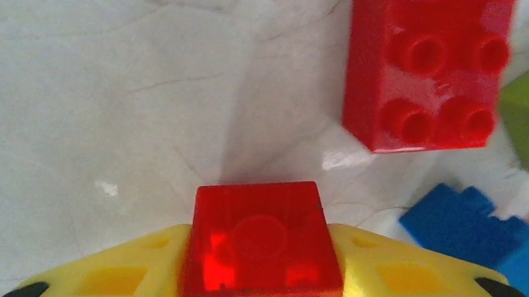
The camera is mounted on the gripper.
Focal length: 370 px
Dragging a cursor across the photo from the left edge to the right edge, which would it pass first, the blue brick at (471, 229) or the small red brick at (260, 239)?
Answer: the small red brick
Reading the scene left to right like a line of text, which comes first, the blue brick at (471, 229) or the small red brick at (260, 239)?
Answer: the small red brick
